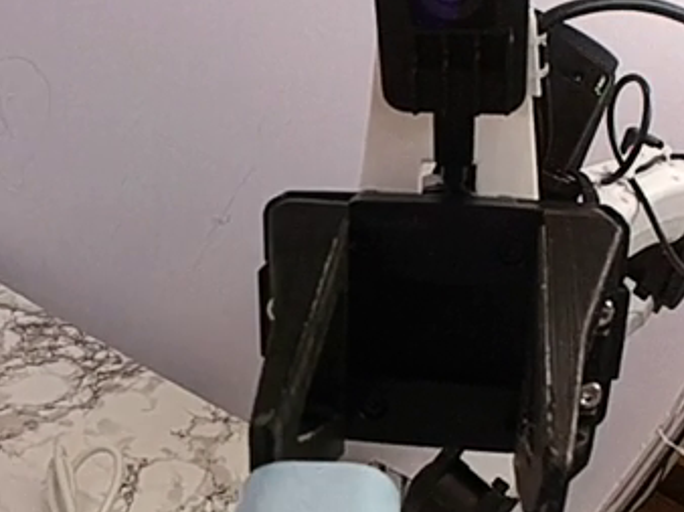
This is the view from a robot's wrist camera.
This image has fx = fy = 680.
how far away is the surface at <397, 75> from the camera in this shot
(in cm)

approx. 16.3cm

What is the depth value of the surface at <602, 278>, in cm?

approx. 14.4cm

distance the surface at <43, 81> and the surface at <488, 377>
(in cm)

approx. 71.3cm

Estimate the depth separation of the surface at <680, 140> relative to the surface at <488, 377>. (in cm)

approx. 49.4cm

